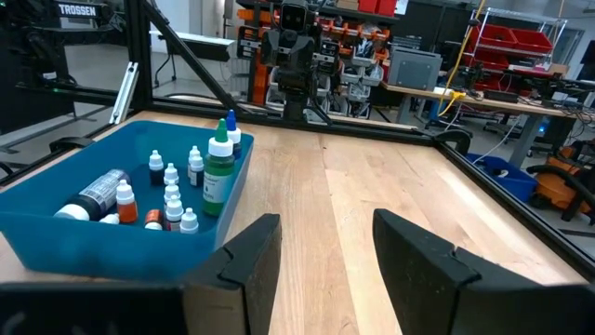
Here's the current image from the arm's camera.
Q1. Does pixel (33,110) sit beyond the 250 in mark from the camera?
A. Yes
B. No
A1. B

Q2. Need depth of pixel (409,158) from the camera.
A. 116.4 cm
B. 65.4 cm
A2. B

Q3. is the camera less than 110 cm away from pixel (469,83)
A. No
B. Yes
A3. A

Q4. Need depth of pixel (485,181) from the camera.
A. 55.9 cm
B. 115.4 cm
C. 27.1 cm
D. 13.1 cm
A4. A

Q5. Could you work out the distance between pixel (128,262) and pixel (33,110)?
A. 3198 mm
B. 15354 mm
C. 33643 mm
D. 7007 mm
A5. A

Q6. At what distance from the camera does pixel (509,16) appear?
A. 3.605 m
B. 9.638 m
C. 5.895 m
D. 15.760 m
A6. A

